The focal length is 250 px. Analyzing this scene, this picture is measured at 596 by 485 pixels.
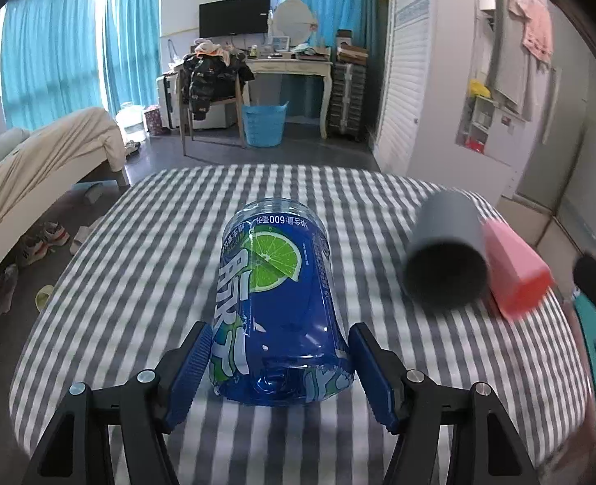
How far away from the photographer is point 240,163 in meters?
1.630

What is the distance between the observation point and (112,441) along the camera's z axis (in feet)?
0.271

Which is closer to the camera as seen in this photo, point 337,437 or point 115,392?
point 115,392

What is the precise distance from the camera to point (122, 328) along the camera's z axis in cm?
14.5

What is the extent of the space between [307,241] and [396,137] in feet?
4.759

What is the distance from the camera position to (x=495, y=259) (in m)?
0.186

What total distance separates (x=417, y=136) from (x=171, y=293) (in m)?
1.136

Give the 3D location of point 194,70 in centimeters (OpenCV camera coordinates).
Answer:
(-61.2, -109.1, 121.0)

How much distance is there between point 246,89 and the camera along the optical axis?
6.162ft

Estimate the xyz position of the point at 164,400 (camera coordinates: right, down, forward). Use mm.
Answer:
(-40, 47, 57)

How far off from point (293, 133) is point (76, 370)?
2.366 m

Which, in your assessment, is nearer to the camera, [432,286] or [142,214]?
[432,286]

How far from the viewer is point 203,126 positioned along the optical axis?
222.9 centimetres

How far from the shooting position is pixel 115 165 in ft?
3.928

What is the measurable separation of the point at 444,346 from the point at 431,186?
0.268 meters

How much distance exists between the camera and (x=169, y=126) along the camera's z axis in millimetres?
2231

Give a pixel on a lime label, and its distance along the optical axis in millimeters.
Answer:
[278,304], 99 millimeters
